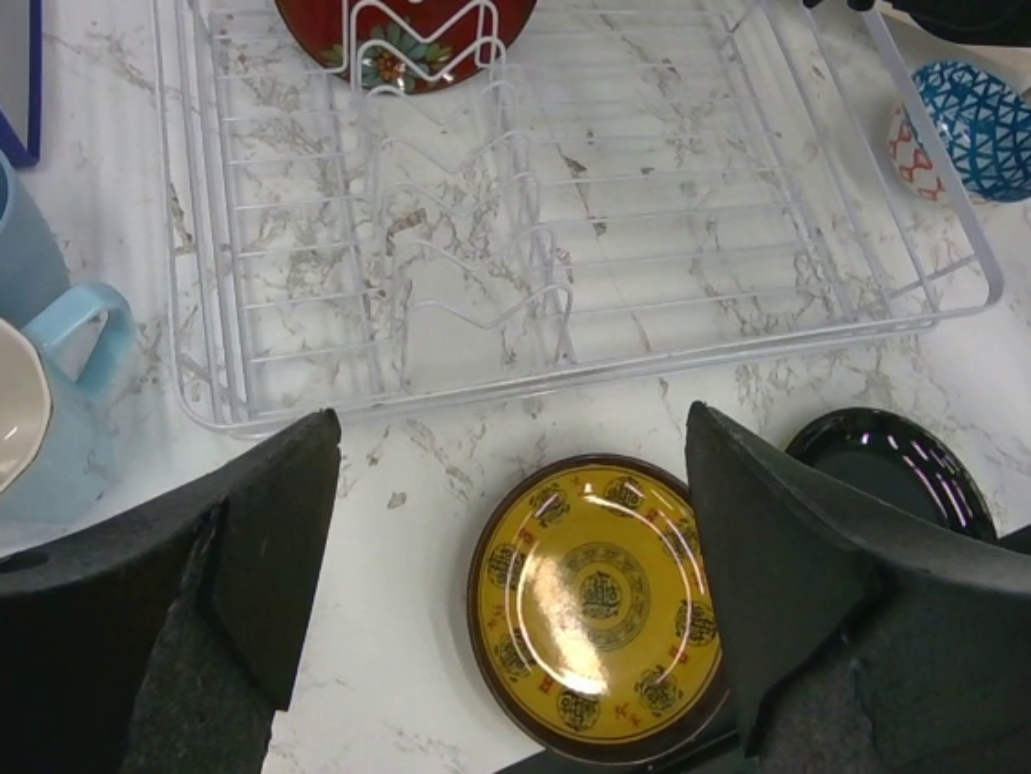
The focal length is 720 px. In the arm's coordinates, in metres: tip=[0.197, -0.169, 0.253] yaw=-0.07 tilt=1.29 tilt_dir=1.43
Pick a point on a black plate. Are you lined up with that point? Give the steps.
Black plate: at (880, 453)
Going straight down, the gripper lands at: (412, 557)
Offset right in the image ≈ 0.277 m
Offset up in the image ≈ 0.062 m
Image right, in the arm's axes = (cos(yaw), sin(yaw)) = (cos(-0.07), sin(-0.07)) = (0.998, -0.070)
Image up, in the arm's axes = (-sin(yaw), cos(yaw)) = (0.070, 0.998)
Move = offset right × image right + offset up × image up = 0.277 × (0.998, -0.070) + 0.062 × (0.070, 0.998) = (0.281, 0.042) m
Goal = tip + move = (0.197, -0.169) + (0.281, 0.042) = (0.478, -0.127) m
Distance to move = √(0.281² + 0.042²) = 0.284 m
Lined up (within 0.02 m)? 0.284 ≥ 0.02, so no
